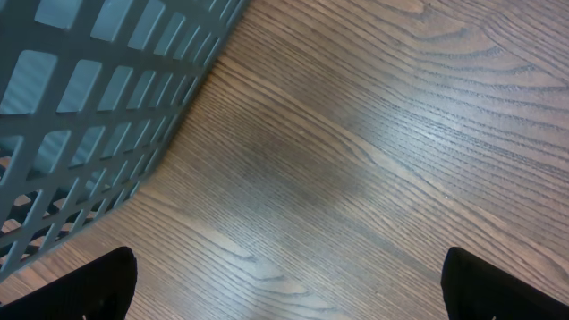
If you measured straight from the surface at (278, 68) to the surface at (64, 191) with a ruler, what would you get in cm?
19.3 centimeters
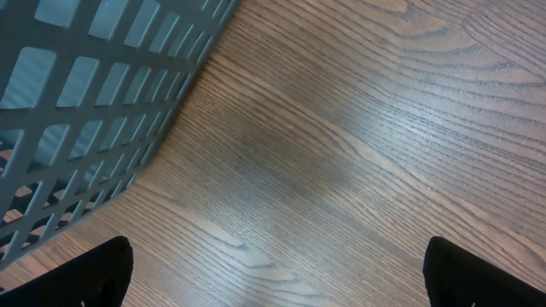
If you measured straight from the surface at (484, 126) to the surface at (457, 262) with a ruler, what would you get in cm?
23.0 centimeters
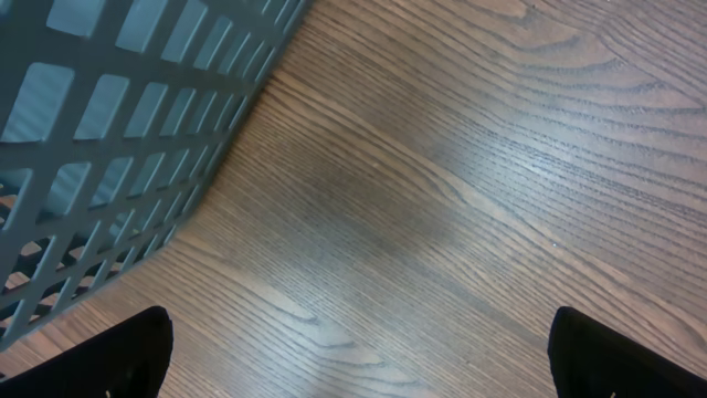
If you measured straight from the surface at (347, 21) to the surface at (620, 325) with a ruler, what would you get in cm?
30.6 centimeters
